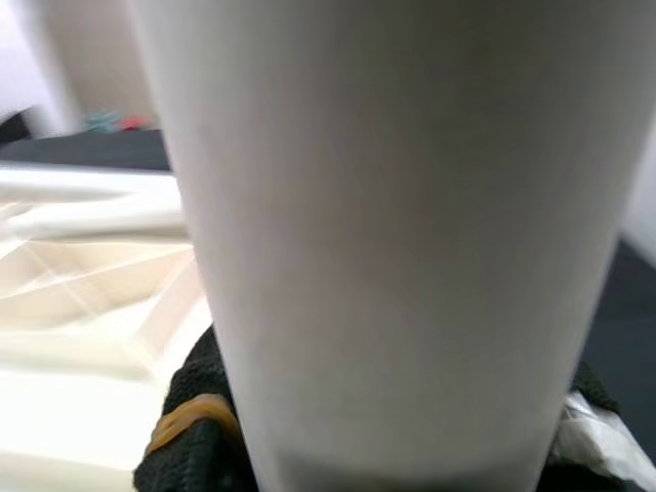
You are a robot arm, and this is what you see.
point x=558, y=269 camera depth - 0.047 m.
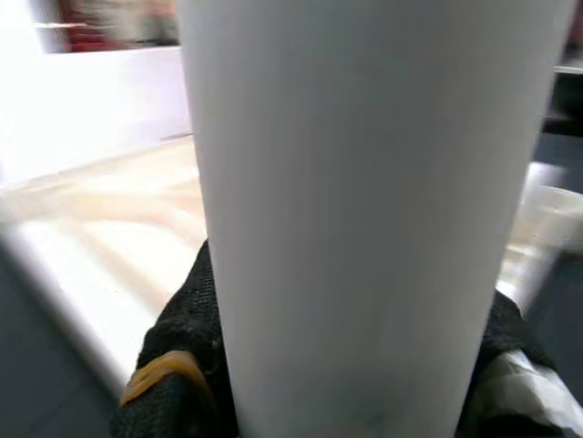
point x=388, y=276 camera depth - 0.049 m.
